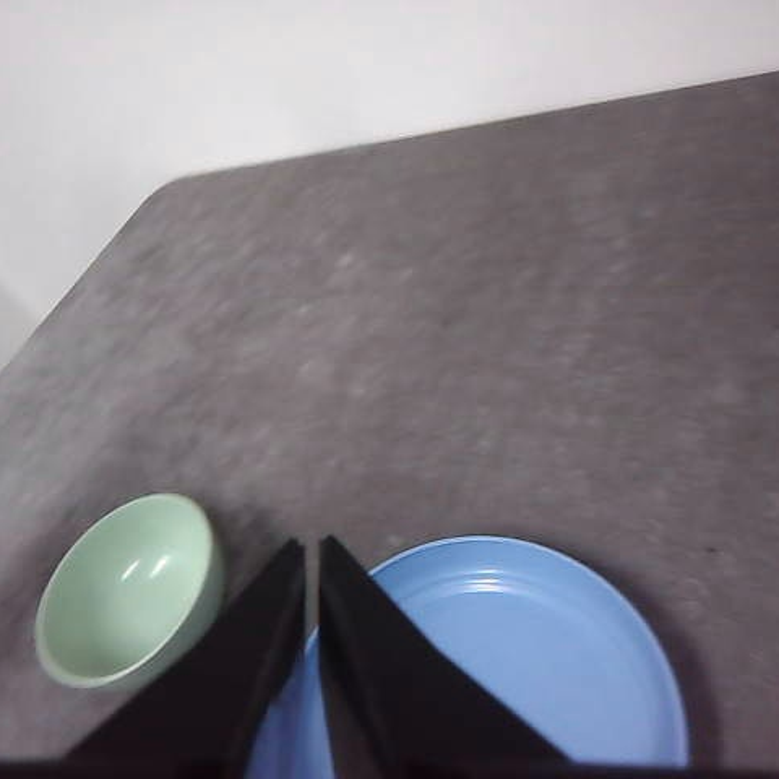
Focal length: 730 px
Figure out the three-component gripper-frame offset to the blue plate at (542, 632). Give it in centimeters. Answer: right by 12.6, down by 19.4, forward by 21.6
